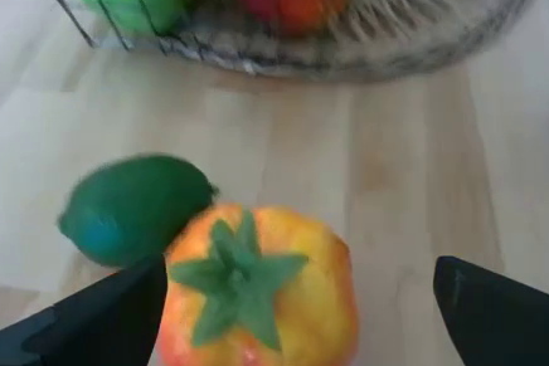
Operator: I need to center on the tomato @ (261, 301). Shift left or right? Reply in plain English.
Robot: To bring the tool in line with the tomato @ (261, 301), nudge it left.
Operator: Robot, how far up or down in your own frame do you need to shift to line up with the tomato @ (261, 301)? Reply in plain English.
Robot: From the hand camera's perspective, the tomato @ (261, 301) is offset from the gripper centerline by 1.8 centimeters down.
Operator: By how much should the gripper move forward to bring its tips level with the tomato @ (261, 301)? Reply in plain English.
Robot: The forward offset of the tomato @ (261, 301) from the gripper's fingertips along the approach axis is 1.3 centimeters.
